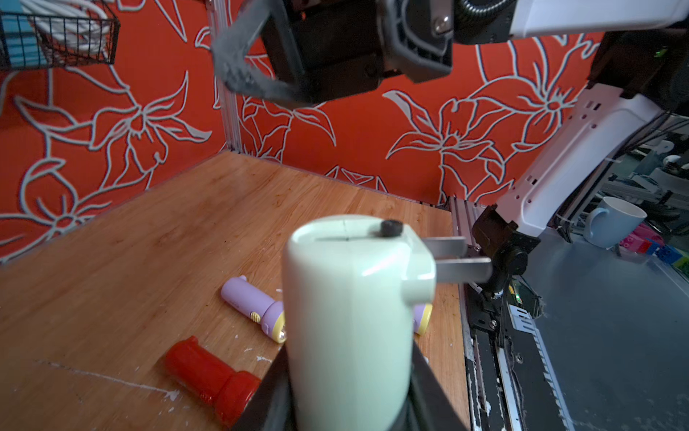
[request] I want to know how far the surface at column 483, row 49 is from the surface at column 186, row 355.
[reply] Approx. 29.8 in
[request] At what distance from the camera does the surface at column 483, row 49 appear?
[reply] Approx. 21.2 in
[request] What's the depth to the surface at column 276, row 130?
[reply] Approx. 31.7 in
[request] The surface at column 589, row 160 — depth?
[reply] Approx. 11.7 in
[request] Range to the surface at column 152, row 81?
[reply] Approx. 21.5 in
